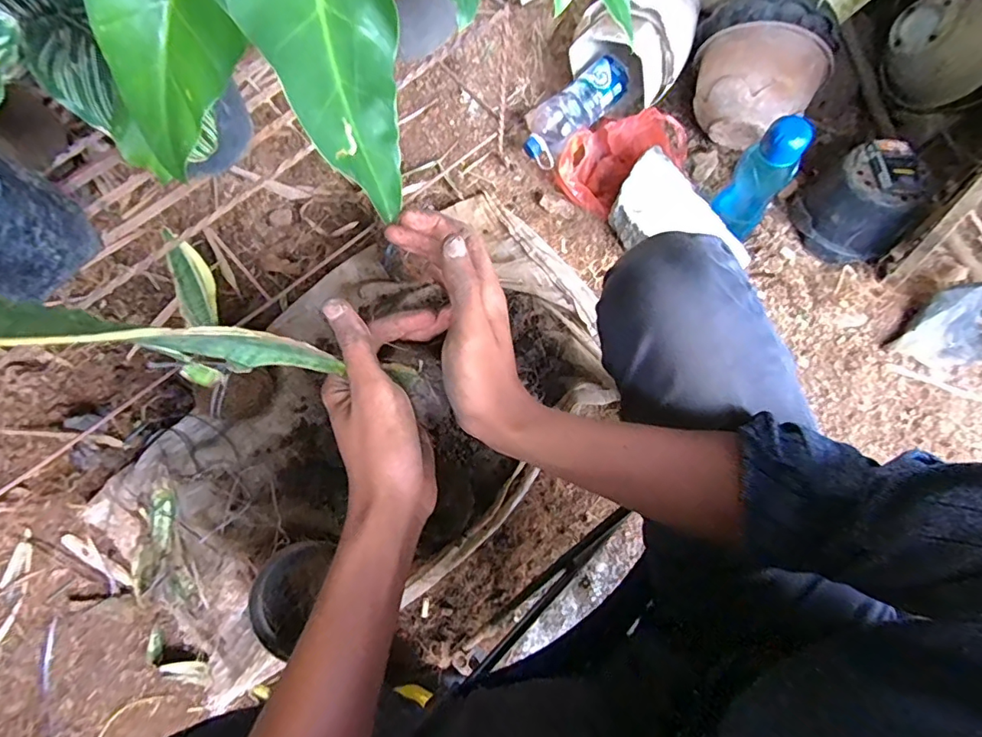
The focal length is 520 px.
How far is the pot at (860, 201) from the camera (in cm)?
83.6
